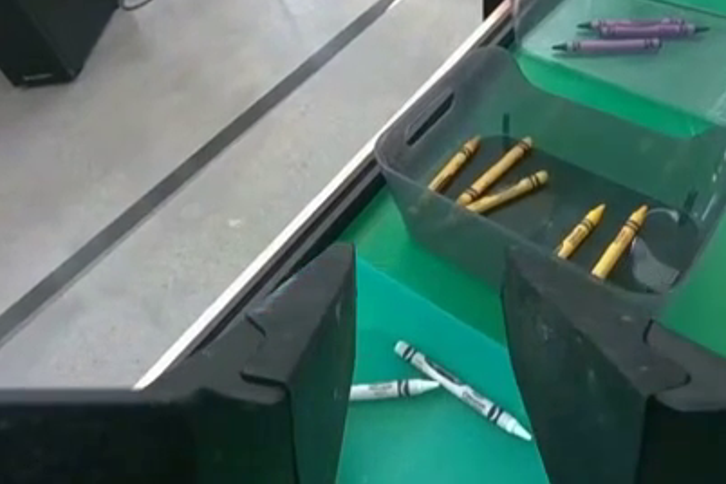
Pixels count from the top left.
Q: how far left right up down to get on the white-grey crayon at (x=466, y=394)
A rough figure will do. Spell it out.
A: forty-one millimetres to the right; one hundred eighty-one millimetres down
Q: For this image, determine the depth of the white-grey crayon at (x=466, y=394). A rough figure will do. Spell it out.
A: three hundred thirty-five millimetres
